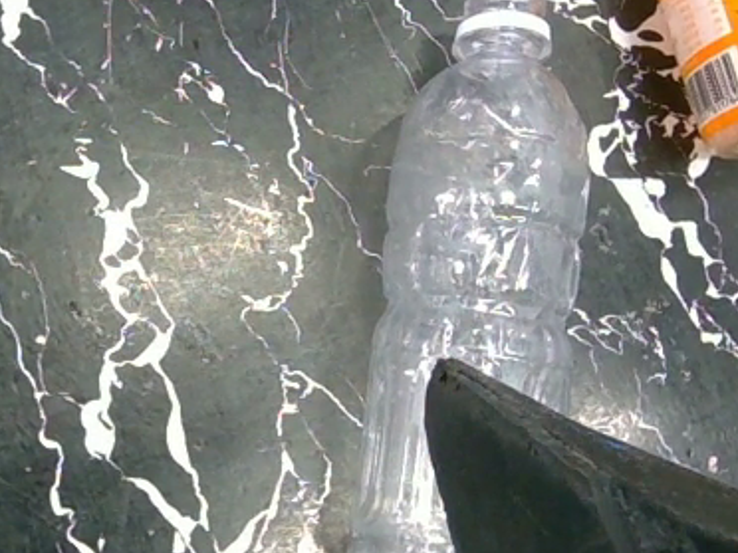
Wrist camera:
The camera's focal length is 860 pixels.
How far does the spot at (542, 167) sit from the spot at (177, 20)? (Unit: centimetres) I'd say 14.4 centimetres.
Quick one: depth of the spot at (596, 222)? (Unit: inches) 13.6 inches from the camera.
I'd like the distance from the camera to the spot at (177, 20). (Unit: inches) Approximately 12.5 inches.
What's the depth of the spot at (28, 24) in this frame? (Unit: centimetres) It's roughly 30.5 centimetres from the lens.
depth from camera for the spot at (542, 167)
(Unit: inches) Estimated at 11.0 inches.
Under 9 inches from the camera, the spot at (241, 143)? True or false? false
